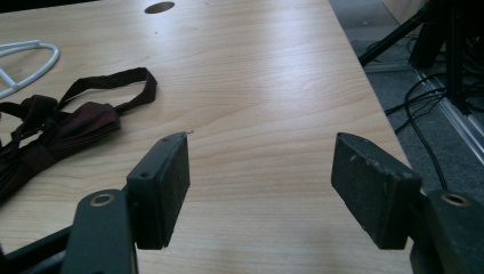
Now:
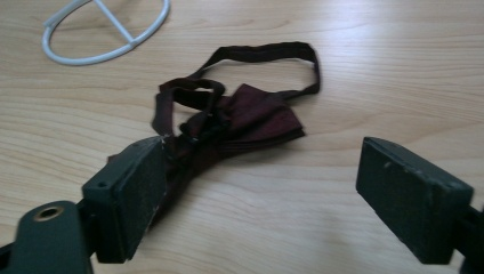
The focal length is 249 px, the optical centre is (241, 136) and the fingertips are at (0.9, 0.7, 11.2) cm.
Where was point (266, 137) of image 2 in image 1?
[86, 133]
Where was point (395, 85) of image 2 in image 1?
[210, 88]
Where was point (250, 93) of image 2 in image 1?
[88, 106]
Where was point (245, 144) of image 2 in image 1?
[70, 140]
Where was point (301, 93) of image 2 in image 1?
[134, 102]
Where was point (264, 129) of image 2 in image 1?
[90, 128]
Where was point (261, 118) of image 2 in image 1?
[89, 121]
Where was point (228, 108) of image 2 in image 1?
[68, 119]
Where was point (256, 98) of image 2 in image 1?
[91, 109]
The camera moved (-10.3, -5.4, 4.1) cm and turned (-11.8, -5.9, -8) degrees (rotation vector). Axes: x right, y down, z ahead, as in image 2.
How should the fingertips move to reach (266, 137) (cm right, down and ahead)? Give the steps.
Match in image 1: (86, 133)
Lens distortion: small
Without the rotation = (86, 133) rotated by (11.8, 5.9, 8) degrees = (121, 63)
Parallax in x = 121 - 266 = -145 px
Pixels from centre = 121 - 241 = -120 px
Depth = (focal length · move right - pixels from centre · move ahead) / parallax = (249 · (-10.3) - (-120) · 4.1) / (-145) = (-2564.7 - (-492)) / (-145) = -2072.7 / (-145) = 14.3 cm
Right of the camera = (x - centre x) · depth / focal length = (266 - 241) · 14.3 / 249 = 1.4 cm
Down from the camera = (y - centre y) · depth / focal length = (137 - 136) · 14.3 / 249 = 0.1 cm
Offset = (right, down, depth) - fingertips = (1.4, 0.1, 14.3) - (0.9, 0.7, 11.2) = (0.5, -0.6, 3.1) cm
Between the fingers? no
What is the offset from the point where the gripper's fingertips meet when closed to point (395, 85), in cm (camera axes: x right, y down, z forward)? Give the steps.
Match in image 1: (210, 88)
Lens distortion: small
Without the rotation = (210, 88) rotated by (11.8, 5.9, 8) degrees = (246, 30)
Parallax in x = 246 - 395 = -149 px
Pixels from centre = 246 - 241 = 5 px
Depth = (focal length · move right - pixels from centre · move ahead) / parallax = (249 · (-10.3) - 5 · 4.1) / (-149) = (-2564.7 - 20.5) / (-149) = -2585.2 / (-149) = 17.4 cm
Right of the camera = (x - centre x) · depth / focal length = (395 - 241) · 17.4 / 249 = 10.8 cm
Down from the camera = (y - centre y) · depth / focal length = (85 - 136) · 17.4 / 249 = -3.6 cm
Offset = (right, down, depth) - fingertips = (10.8, -3.6, 17.4) - (0.9, 0.7, 11.2) = (9.9, -4.3, 6.2) cm
Between the fingers? no
